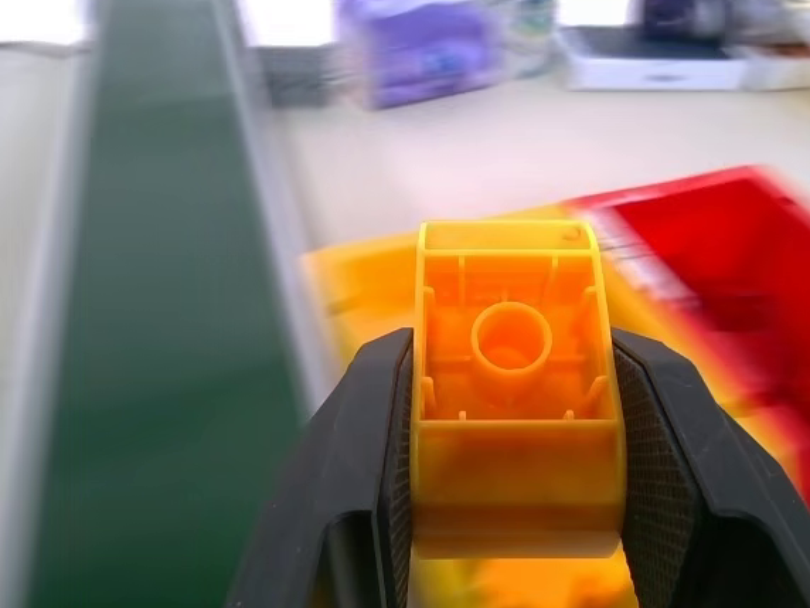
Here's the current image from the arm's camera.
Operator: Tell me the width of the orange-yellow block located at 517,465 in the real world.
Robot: 29 millimeters.
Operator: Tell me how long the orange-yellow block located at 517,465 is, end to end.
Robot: 55 millimeters.
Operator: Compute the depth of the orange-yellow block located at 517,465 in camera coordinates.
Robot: 74 millimeters.
